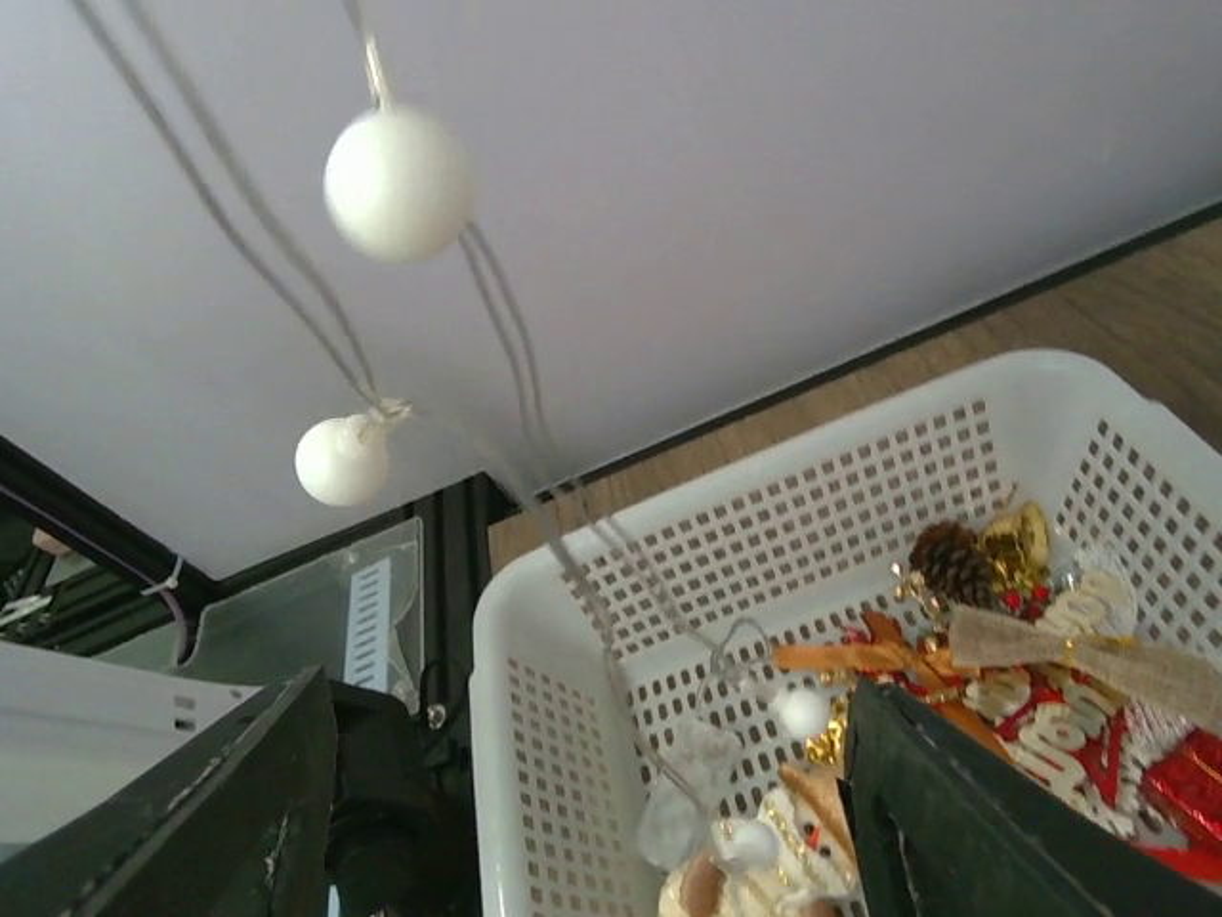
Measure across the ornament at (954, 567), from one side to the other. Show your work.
Real span ≈ 4.0 cm
Edge pixels: (941, 595), (973, 532)
Span in pixels = √((973 − 941)² + (595 − 532)²) = 71 px
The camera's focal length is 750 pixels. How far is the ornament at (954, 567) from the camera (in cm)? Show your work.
Depth = focal length × real span ÷ span in pixels = 750 × 4.0 ÷ 71 = 42.3 cm
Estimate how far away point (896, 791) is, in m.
0.080
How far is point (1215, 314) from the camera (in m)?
0.475
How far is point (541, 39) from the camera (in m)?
0.422
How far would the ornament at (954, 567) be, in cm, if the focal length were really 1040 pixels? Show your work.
Depth = focal length × real span ÷ span in pixels = 1040 × 4.0 ÷ 71 = 58.6 cm
